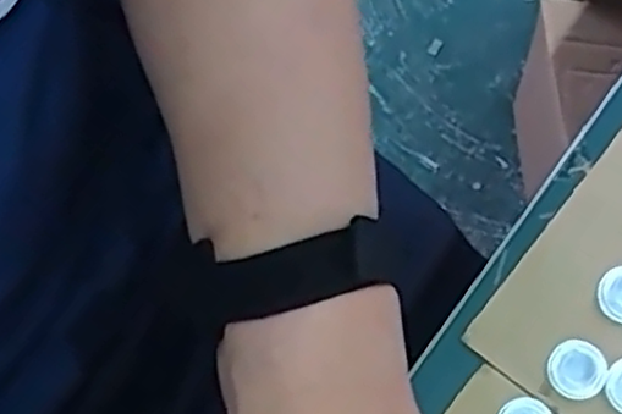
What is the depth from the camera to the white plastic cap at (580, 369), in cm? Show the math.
Edge pixels: (577, 339), (577, 401)
Actual size across the line of sight ≈ 2.4 cm
Size in pixels = 401 − 339 = 62 px
Focal length ≈ 860 px
Depth = focal length × actual size / size in pixels = 860 × 2.4 / 62 = 33.3 cm
